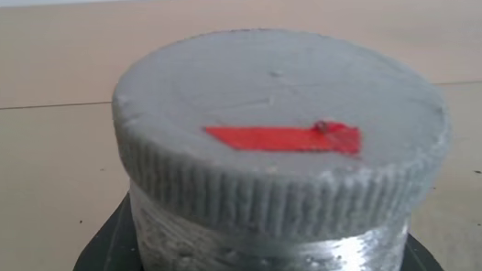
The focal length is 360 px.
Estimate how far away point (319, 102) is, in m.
0.056
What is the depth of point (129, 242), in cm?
6.8
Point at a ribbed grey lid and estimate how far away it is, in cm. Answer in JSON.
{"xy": [244, 78], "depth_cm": 6.0}
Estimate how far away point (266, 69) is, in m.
0.062
